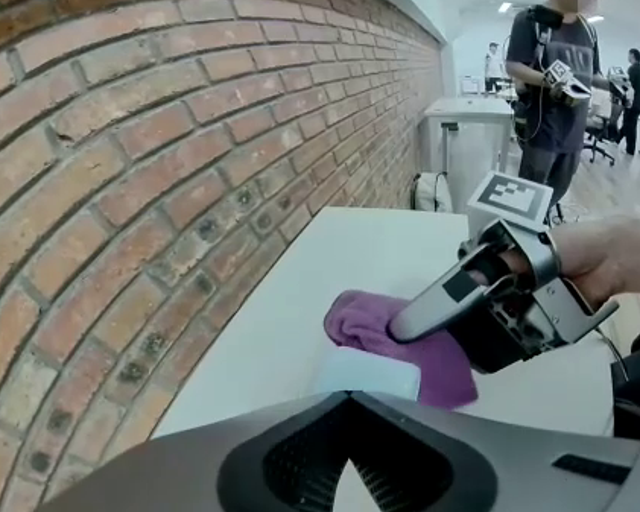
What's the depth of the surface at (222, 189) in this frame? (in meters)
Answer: Depth: 0.388 m.
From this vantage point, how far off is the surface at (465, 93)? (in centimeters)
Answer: The depth is 288.5 cm.
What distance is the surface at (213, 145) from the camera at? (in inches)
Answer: 14.2 in or so.
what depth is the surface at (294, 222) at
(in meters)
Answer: Estimated at 0.551 m.
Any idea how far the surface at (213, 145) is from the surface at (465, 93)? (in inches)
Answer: I get 168.4 in.
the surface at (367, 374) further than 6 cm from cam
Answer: Yes
